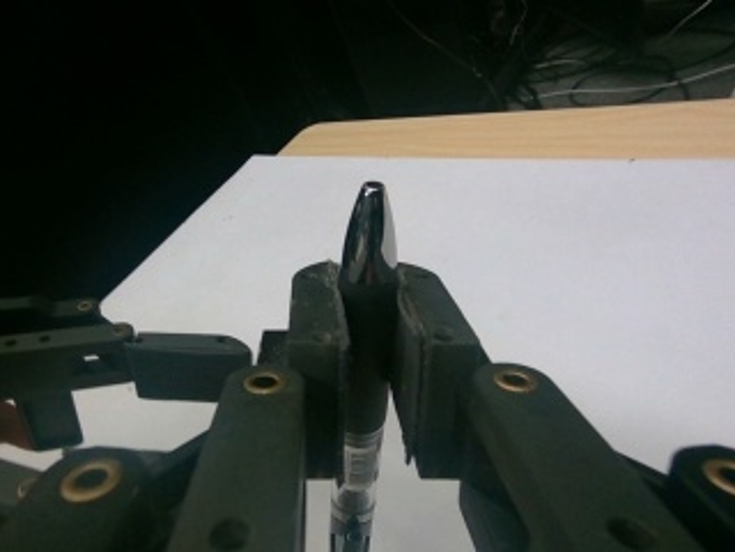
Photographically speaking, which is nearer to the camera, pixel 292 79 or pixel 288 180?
pixel 288 180

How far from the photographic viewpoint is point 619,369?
23.9 centimetres

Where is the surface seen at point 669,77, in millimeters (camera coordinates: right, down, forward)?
(794, -527, 1398)

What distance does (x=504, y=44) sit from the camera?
5.403 feet

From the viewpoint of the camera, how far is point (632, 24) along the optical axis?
136.2 cm

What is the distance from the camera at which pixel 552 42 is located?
1.669 m

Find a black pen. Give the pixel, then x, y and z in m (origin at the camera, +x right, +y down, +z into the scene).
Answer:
(361,334), at (-0.001, 0.011, 0.093)

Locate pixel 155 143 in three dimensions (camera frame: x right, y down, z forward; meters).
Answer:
(-0.542, -0.338, 1.224)

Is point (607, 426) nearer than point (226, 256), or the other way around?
point (607, 426)

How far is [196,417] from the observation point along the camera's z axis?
315mm

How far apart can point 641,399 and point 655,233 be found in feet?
0.343

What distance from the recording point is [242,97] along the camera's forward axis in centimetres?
145.0

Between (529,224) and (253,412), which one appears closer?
(253,412)

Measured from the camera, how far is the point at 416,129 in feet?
1.672

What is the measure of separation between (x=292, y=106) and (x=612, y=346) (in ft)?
4.542

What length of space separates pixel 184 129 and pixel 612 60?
1.243m

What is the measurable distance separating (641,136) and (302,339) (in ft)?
1.242

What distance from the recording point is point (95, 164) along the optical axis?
1098 millimetres
